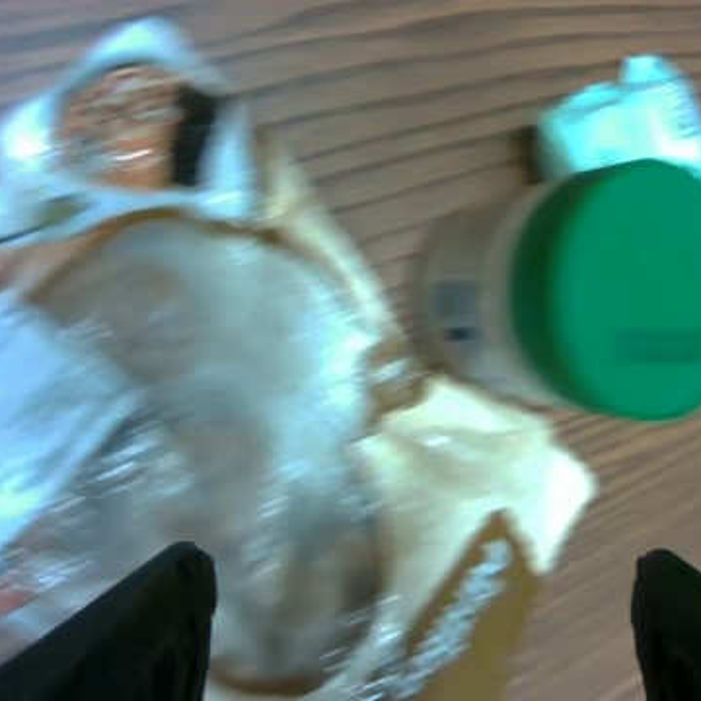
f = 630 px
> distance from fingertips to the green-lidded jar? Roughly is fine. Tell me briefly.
About 3 inches.
